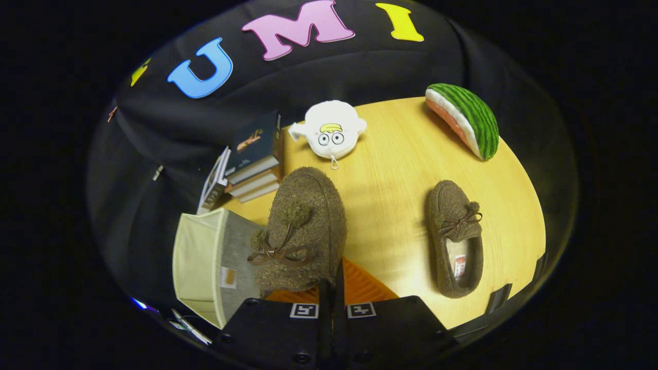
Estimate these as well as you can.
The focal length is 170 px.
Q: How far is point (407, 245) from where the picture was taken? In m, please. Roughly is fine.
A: 0.27
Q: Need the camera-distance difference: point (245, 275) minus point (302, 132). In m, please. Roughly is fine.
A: -0.20
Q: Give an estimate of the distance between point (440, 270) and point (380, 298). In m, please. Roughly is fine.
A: 0.19
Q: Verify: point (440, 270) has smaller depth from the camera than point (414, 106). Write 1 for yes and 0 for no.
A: 1
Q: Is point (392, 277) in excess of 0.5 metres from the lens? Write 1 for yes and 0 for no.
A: 0
